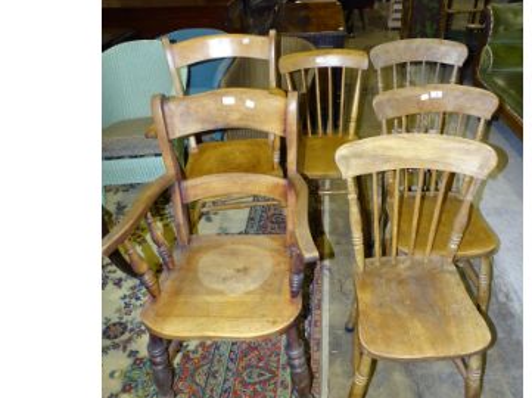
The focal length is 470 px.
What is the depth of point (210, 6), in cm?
276.3
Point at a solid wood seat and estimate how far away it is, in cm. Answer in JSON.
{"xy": [224, 291], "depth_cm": 126.3}
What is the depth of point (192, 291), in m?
1.266
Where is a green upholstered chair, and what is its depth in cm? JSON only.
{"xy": [131, 111], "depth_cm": 227.3}
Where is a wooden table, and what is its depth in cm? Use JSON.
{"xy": [173, 9], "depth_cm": 277.0}
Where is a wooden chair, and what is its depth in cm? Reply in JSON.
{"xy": [223, 263], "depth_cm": 134.7}
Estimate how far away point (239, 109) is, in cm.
132.9
